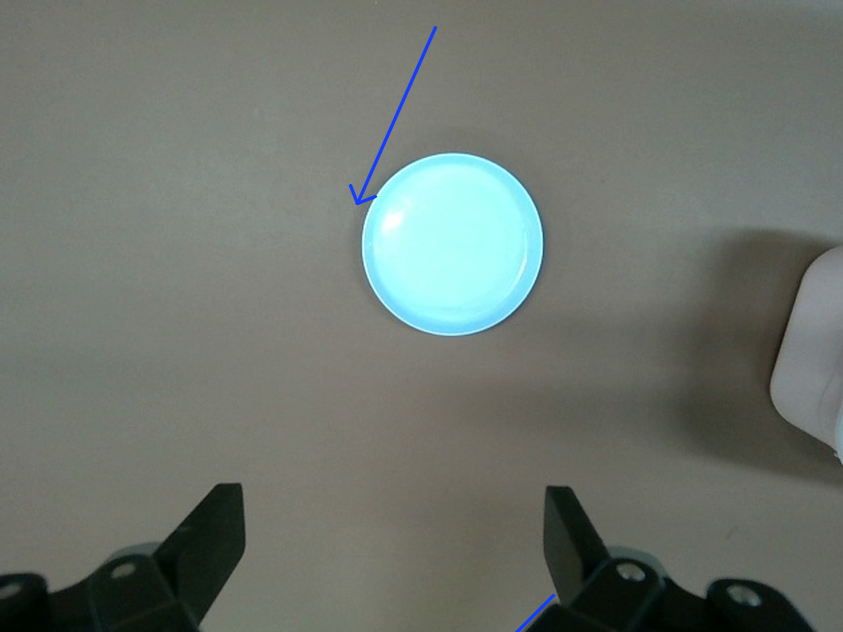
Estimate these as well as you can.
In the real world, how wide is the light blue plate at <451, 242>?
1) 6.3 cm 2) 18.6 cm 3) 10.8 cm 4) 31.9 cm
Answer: 2
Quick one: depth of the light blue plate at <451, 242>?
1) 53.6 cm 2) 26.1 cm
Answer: 1
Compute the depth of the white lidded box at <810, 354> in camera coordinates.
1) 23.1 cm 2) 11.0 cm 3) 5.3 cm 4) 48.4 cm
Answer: 4
